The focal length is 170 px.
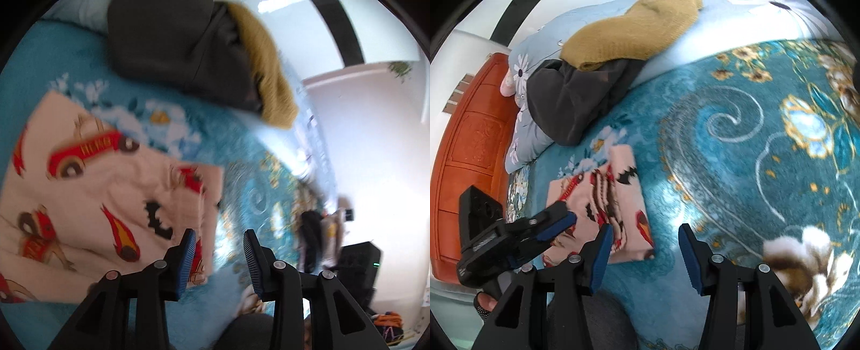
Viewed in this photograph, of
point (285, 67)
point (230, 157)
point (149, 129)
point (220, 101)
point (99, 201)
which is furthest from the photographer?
point (285, 67)

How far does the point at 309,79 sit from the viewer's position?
1.35 m

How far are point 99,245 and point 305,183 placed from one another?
62.3 centimetres

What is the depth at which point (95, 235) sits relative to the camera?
11.1cm

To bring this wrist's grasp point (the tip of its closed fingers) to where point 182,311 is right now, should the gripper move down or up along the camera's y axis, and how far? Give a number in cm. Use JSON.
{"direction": "down", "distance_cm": 12.2}

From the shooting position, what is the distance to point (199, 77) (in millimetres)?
179

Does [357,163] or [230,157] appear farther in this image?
[357,163]

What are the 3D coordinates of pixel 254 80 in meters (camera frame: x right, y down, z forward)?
(0.058, -0.166, 0.211)

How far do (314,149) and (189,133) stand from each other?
24.15 inches

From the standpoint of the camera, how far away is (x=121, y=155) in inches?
5.56

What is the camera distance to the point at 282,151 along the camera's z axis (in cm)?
41.5

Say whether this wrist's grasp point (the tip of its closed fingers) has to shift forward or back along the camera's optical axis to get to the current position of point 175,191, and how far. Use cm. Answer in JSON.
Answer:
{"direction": "forward", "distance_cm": 4.2}

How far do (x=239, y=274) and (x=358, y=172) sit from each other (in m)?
1.91

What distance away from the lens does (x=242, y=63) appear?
0.586 feet

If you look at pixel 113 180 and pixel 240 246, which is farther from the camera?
pixel 240 246

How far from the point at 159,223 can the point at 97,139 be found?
0.11 metres

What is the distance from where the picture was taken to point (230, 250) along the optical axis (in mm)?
242

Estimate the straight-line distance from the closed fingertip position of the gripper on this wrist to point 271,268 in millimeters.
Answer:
61

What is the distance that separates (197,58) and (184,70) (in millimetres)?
25

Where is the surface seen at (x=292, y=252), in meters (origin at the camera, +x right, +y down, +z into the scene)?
(0.214, 0.183, 0.413)

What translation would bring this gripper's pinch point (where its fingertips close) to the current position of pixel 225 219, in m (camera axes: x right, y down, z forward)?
(0.012, 0.010, 0.111)

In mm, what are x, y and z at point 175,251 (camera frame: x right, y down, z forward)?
(-25, 38, 93)

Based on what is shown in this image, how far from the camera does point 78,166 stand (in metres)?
0.11

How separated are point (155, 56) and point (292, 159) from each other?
43.8 cm

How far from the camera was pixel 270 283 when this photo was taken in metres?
0.07

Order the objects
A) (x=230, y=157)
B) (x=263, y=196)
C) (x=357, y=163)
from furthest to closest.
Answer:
(x=357, y=163) → (x=263, y=196) → (x=230, y=157)

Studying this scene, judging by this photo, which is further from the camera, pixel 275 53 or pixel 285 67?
pixel 285 67
